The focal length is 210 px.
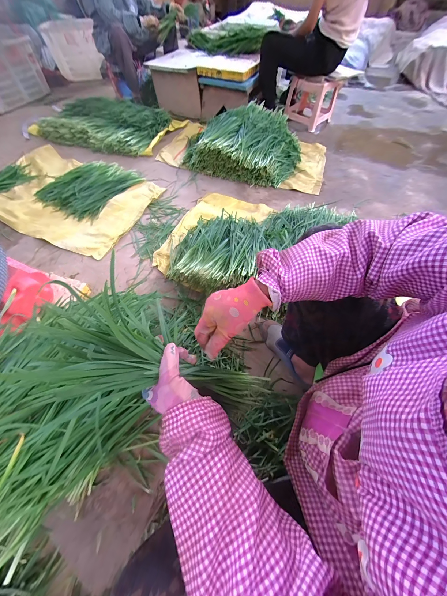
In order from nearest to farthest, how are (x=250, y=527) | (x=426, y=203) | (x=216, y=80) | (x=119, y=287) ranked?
(x=250, y=527) < (x=119, y=287) < (x=426, y=203) < (x=216, y=80)

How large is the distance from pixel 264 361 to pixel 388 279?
46.8 cm

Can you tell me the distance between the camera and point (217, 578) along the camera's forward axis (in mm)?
200

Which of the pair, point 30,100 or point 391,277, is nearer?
point 391,277

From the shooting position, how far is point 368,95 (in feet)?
6.266

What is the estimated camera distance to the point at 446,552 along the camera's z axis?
137mm

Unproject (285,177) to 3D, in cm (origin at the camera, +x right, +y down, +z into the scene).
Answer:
(34.7, -67.0, 118.5)

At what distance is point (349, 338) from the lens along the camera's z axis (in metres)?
0.396

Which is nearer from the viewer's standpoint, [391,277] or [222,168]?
[391,277]

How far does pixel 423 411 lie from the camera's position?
14.4cm

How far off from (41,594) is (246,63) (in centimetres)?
229.6

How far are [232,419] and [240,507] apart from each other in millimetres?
342

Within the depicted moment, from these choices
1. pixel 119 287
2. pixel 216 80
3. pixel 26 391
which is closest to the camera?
pixel 26 391

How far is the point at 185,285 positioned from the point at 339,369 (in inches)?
23.23

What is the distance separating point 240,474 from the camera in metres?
0.244

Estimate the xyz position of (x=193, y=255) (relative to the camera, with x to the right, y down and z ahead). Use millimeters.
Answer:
(-111, -159, 796)

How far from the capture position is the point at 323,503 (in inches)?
11.44

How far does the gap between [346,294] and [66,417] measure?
49.1cm

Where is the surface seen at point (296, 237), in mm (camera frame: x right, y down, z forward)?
(290, -239, 846)

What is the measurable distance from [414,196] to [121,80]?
6.765ft

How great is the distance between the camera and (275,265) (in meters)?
0.314

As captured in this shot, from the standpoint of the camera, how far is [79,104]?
1.385 metres
